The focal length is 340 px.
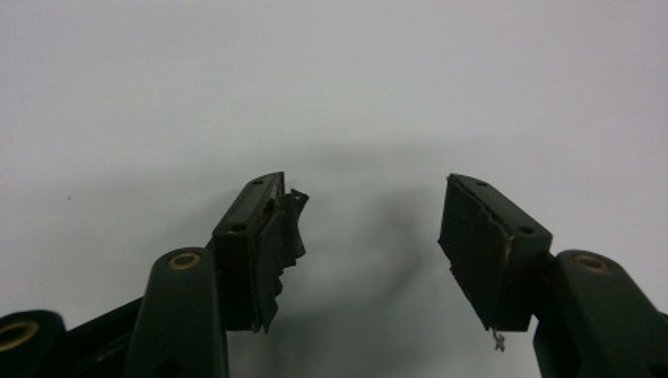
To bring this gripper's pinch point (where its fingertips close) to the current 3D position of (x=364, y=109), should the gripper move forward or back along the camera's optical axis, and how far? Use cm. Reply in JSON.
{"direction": "forward", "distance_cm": 2.8}

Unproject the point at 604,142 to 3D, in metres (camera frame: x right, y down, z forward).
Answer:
(0.111, -0.019, 0.139)

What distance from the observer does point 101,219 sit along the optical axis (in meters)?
0.111

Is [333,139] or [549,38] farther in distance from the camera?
[549,38]

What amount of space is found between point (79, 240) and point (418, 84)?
0.454 feet

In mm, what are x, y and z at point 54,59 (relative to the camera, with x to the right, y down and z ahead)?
(-117, -54, 142)

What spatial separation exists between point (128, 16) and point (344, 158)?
0.123 m

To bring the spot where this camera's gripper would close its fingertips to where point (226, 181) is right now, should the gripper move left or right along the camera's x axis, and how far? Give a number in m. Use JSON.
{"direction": "left", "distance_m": 0.048}

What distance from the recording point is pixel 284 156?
127mm

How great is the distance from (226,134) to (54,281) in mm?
71

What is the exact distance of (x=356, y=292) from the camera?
0.106 m

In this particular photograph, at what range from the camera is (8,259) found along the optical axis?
0.104m

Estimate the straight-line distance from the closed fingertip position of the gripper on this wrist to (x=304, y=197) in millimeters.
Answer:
21

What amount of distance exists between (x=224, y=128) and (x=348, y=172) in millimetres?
51

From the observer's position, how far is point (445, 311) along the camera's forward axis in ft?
0.344

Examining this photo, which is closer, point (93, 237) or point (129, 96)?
point (93, 237)

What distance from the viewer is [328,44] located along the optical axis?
0.511 ft

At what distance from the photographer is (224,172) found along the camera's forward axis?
12.2 centimetres

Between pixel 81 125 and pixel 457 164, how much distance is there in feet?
0.469

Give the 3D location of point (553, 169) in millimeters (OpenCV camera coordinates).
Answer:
(85, -8, 131)

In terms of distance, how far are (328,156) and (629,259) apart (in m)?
0.110

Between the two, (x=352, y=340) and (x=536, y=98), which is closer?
(x=352, y=340)

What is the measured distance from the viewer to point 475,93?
0.483 feet

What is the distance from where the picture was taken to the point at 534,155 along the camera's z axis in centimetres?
13.4

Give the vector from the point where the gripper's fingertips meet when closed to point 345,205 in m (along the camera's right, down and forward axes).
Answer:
(-0.006, 0.004, 0.008)

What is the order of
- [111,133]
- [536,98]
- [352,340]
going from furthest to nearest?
[536,98] > [111,133] > [352,340]

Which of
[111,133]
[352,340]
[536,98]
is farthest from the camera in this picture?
[536,98]
